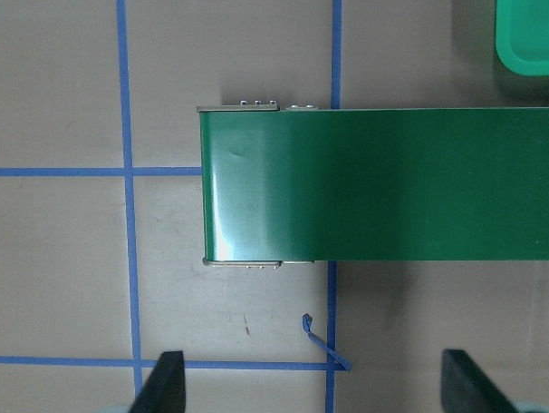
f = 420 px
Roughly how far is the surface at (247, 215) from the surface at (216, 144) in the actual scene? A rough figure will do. approximately 3 inches
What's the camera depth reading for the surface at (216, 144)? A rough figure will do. approximately 16 inches
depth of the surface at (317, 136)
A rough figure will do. approximately 16 inches
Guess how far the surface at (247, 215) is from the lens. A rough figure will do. approximately 17 inches
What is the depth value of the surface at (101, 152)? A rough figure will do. approximately 20 inches
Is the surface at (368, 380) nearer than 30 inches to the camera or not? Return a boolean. true
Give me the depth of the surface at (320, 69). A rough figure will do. approximately 18 inches
